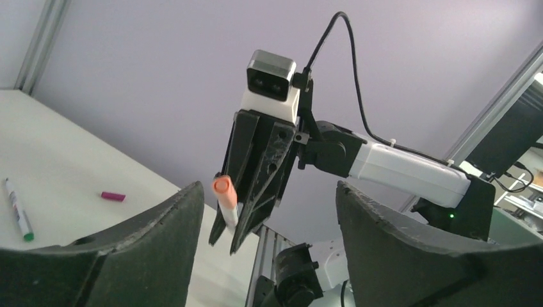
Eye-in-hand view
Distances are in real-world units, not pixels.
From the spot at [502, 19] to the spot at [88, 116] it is 105.2 cm.
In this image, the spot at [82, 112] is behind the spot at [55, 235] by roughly 33.1 cm.
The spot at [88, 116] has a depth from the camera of 73.3 cm.
